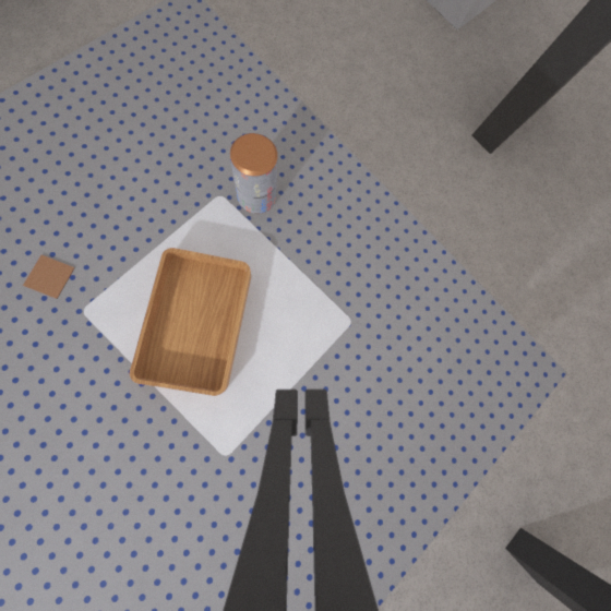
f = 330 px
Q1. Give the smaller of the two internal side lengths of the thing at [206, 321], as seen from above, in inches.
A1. 4.9

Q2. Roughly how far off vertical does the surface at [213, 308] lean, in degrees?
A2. 90

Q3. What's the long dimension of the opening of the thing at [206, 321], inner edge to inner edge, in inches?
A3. 7.7

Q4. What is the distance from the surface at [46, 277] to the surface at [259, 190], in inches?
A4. 14.0

